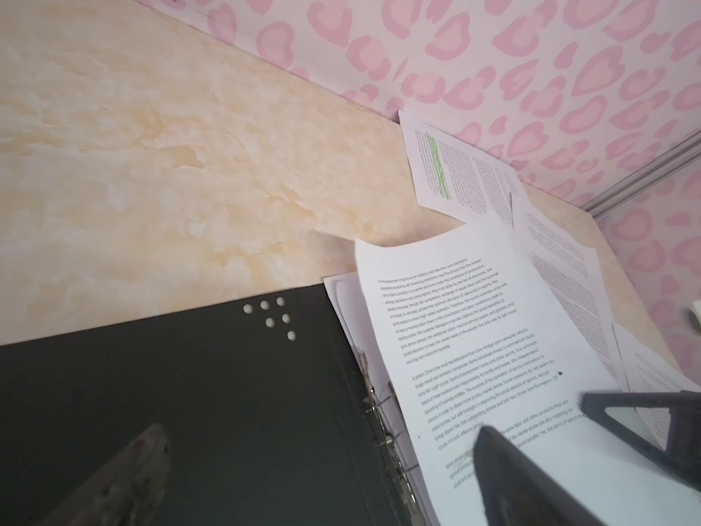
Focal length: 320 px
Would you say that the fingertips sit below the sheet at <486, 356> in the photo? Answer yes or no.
yes
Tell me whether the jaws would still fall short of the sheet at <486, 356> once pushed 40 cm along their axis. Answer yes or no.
no
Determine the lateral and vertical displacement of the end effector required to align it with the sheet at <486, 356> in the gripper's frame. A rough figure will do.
right 16 cm, down 12 cm
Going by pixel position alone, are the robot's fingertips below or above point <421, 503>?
above
